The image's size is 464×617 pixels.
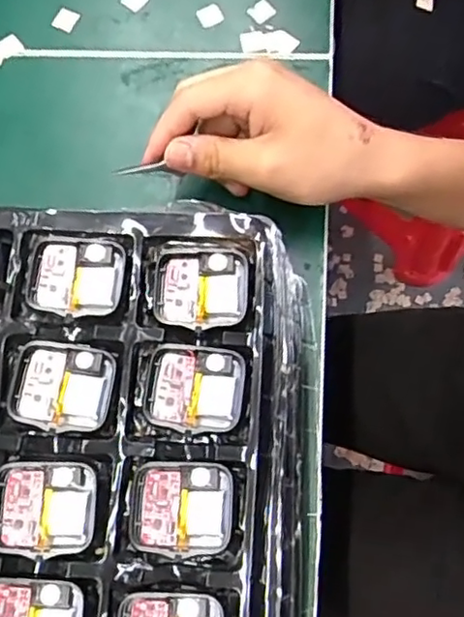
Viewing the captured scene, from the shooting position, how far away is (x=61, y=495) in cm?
26.0

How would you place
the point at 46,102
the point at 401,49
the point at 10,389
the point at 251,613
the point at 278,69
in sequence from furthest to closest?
the point at 401,49
the point at 46,102
the point at 278,69
the point at 10,389
the point at 251,613

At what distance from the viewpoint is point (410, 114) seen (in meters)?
0.585

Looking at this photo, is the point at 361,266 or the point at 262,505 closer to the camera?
the point at 262,505

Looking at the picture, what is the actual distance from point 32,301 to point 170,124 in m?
0.136

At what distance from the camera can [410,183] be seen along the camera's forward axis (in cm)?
36.8

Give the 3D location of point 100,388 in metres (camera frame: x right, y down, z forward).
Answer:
(-0.058, 0.035, 0.274)

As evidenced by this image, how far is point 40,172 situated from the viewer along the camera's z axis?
16.97 inches

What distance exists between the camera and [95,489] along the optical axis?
10.27 inches

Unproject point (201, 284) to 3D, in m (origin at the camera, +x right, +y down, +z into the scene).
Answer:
(-0.014, -0.011, 0.286)

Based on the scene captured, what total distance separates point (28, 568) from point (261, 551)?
9.4cm

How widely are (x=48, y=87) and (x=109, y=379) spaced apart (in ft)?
0.867

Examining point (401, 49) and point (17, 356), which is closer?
point (17, 356)

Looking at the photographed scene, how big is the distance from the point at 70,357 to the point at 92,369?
0.040ft

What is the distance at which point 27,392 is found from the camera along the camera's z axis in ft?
0.882

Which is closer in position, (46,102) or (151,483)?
(151,483)

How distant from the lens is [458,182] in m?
0.375

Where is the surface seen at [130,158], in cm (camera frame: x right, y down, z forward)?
(-6.8, -10.1, 42.5)

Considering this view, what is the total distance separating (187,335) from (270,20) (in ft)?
0.918

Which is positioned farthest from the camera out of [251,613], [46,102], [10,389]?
[46,102]

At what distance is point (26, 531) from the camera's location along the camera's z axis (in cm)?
25.4

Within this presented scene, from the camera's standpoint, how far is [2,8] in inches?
18.11

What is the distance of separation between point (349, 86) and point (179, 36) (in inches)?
6.54
